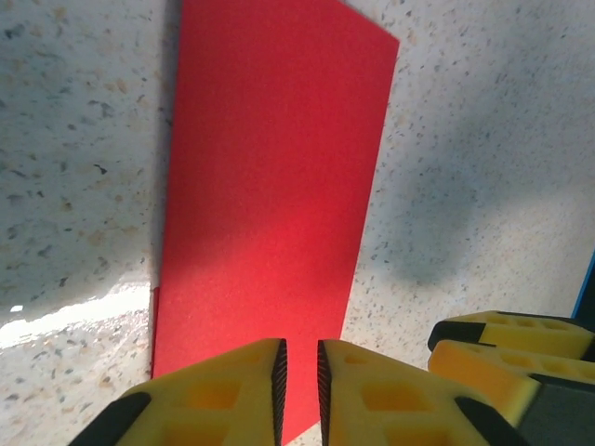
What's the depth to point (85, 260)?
9.9 cm
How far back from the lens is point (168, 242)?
11.3 cm
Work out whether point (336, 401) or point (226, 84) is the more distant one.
point (226, 84)
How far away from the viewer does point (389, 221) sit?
18.1 cm
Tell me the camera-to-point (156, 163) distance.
10.3 cm
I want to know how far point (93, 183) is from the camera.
9.5 cm
